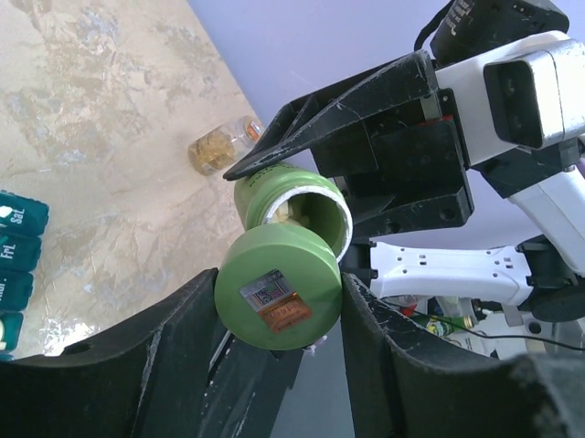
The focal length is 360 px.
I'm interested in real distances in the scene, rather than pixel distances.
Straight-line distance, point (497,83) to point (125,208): 346mm.
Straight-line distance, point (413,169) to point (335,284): 117mm.
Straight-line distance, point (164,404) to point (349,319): 63mm.
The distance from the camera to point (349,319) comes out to 122mm.
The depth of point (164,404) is 85mm.
